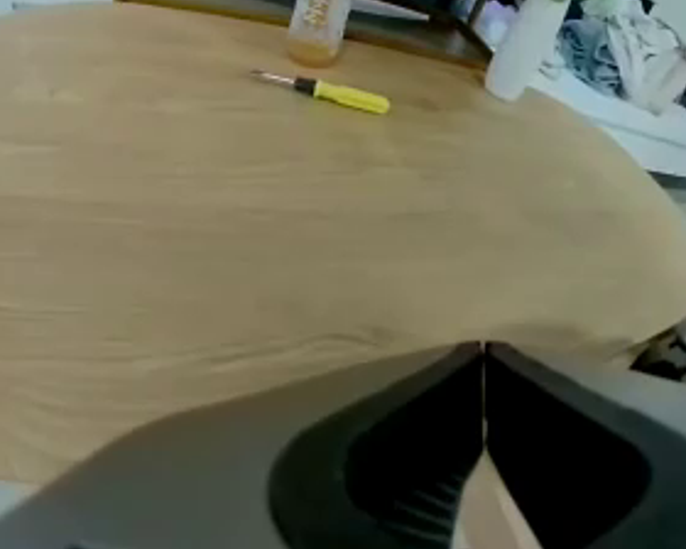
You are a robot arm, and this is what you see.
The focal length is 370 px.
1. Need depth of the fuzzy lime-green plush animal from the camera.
I can't spot any fuzzy lime-green plush animal.
2. Need to know if the spot at 591,23 is further from the camera than the spot at 226,177. Write 1 for yes and 0 for no.
1
3. please estimate depth for the spot at 158,268
about 0.239 meters
4. At which pixel can you see the yellow screwdriver, and how far away, in metres?
324,91, 0.368 meters
